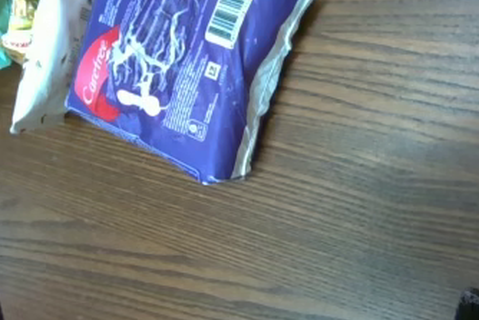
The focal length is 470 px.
(1) Report the 3D vector pointing from the gripper's fingertips to the purple pack. Axes: x forward, y left, z up. Units: centimeters.
Solution: (15.8, 1.2, 11.2)
